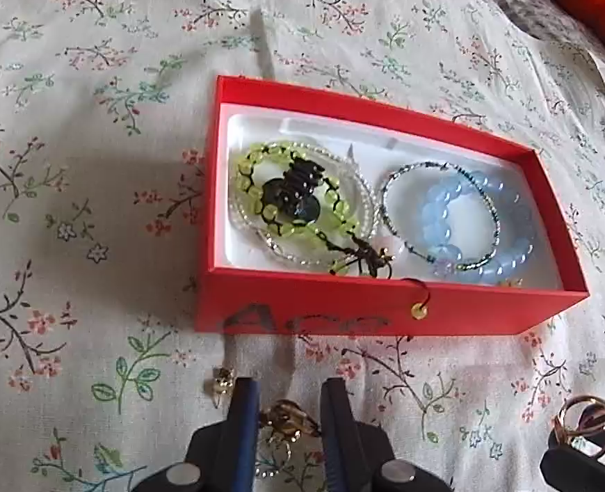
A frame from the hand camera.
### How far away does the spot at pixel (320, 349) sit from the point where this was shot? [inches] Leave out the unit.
7.1

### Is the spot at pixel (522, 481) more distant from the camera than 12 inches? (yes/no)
No.

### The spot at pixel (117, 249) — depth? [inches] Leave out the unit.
7.0

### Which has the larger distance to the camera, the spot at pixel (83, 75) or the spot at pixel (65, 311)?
spot at pixel (83, 75)

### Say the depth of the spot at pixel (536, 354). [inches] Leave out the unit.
8.3

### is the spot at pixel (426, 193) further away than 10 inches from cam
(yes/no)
No.

